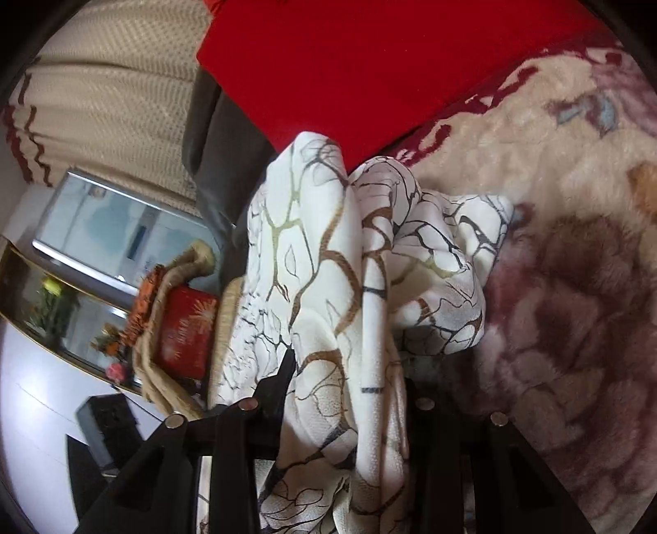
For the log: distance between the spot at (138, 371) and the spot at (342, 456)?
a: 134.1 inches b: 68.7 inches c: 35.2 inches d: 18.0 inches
c
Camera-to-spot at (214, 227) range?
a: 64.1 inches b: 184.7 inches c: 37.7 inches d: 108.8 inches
c
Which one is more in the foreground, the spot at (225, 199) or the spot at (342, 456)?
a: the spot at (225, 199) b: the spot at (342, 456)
b
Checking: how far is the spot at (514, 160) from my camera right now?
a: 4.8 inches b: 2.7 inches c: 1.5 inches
a
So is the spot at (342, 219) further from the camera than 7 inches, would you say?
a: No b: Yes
a
